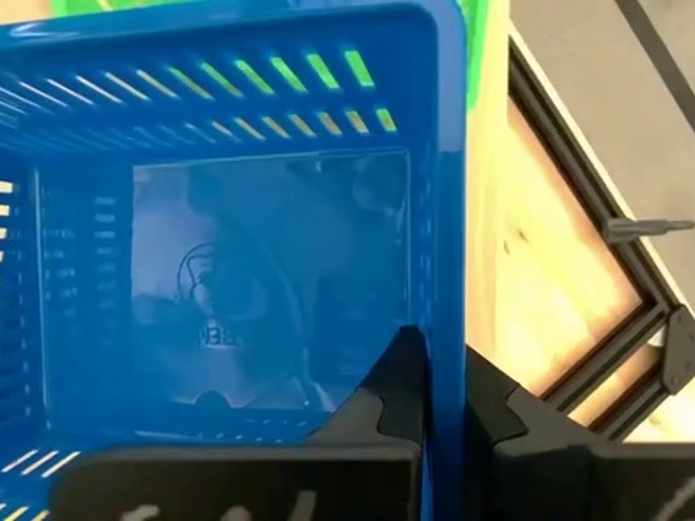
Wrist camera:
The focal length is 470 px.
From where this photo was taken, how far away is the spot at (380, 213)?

Approximately 16.8cm

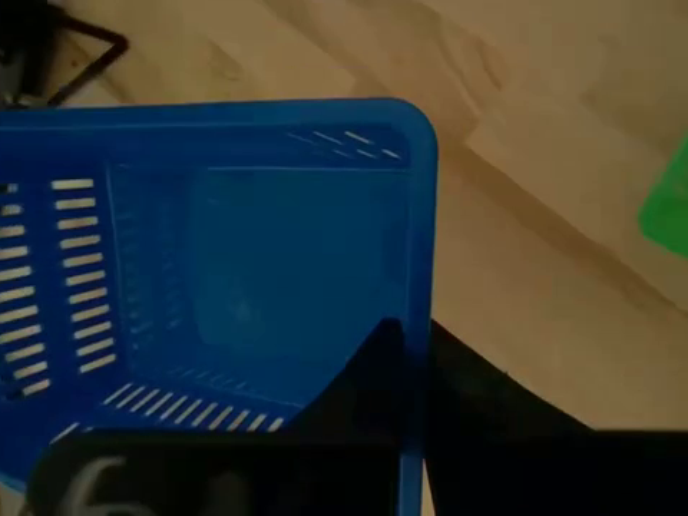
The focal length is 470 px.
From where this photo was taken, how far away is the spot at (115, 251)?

Approximately 19.1cm

